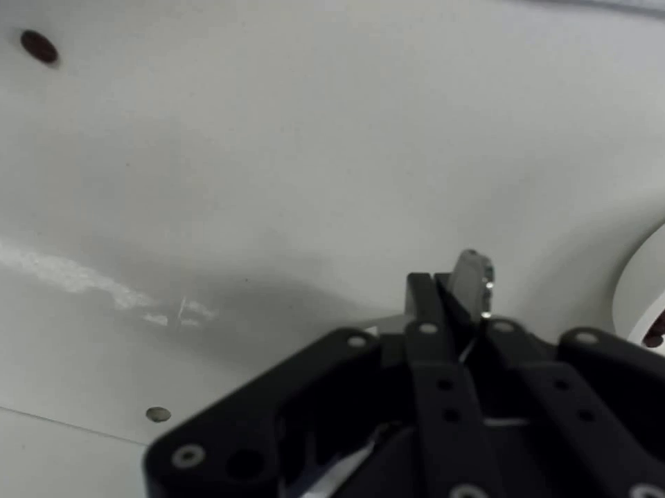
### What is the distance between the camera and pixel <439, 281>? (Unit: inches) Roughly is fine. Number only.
6

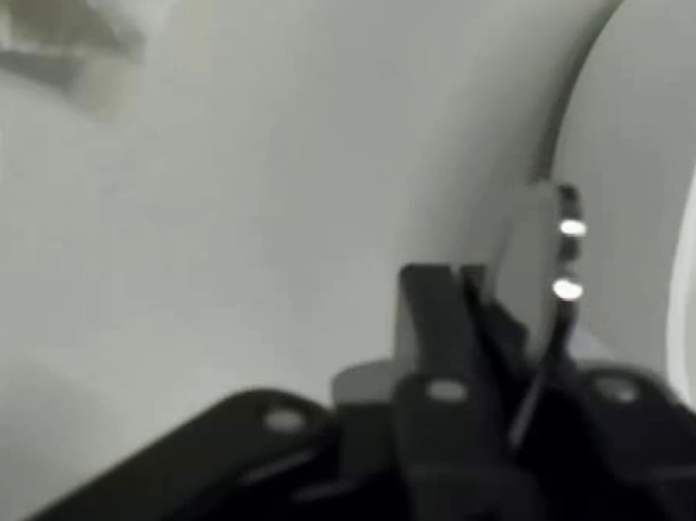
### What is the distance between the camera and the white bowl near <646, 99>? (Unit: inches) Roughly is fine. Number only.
10

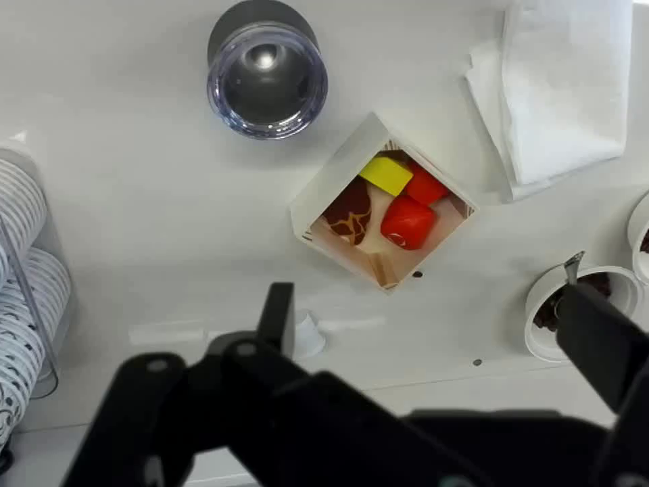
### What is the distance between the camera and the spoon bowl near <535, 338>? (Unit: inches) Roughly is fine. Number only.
25

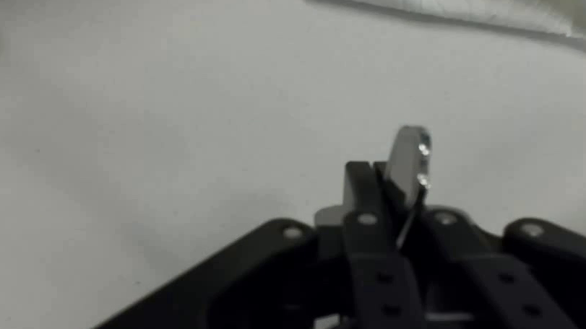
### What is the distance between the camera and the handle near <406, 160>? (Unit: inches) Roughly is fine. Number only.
6

